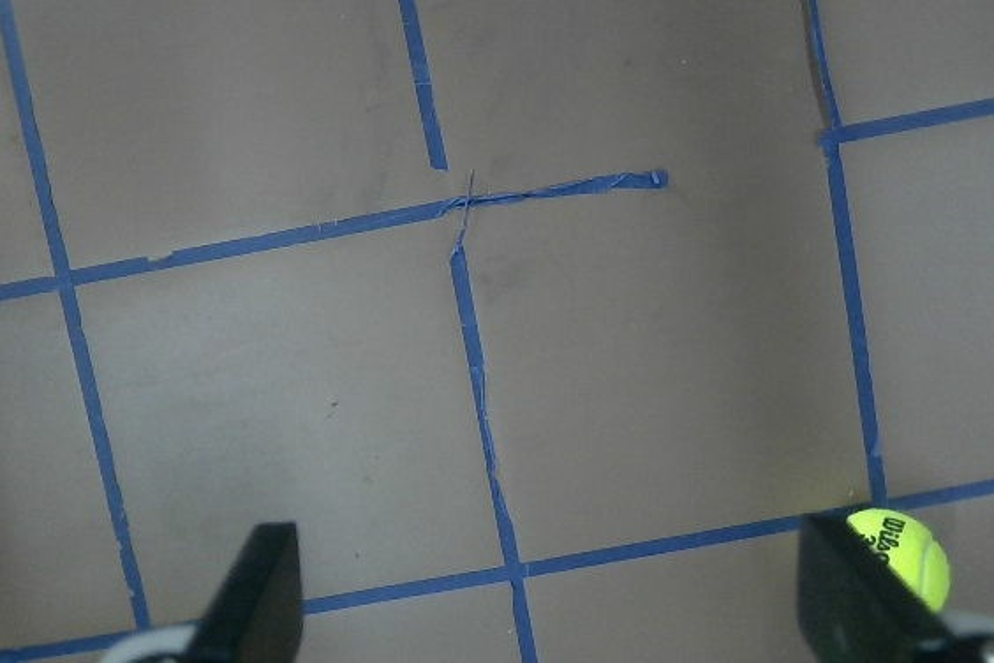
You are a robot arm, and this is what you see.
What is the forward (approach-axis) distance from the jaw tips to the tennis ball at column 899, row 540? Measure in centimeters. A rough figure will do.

31 cm

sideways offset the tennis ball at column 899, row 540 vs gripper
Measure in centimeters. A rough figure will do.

right by 23 cm

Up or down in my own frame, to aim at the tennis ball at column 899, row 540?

down

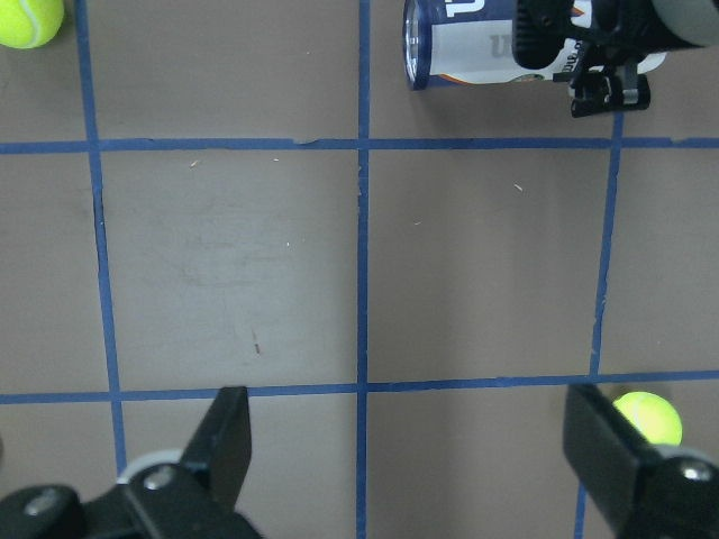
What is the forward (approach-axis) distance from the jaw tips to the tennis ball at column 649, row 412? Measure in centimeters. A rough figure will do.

32 cm

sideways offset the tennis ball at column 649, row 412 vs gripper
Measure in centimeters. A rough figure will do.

right by 25 cm

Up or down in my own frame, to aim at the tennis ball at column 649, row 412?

down

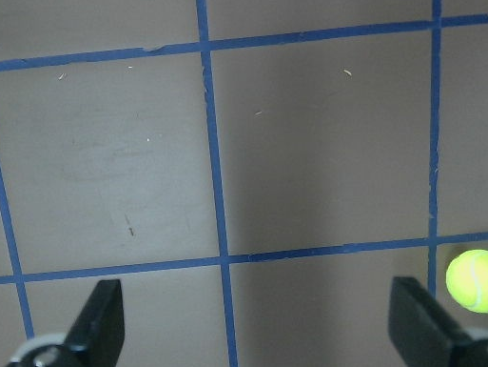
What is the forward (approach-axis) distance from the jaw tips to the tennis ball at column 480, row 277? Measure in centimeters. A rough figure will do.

29 cm

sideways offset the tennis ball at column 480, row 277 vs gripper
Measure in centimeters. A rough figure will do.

right by 25 cm

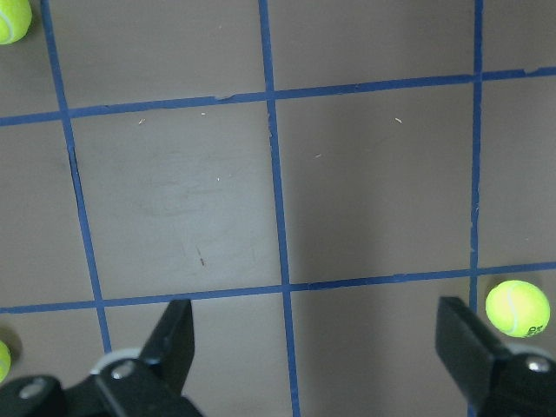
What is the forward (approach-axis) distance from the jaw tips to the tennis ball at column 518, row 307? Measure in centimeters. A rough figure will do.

29 cm

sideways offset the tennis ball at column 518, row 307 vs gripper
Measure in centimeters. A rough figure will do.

right by 25 cm

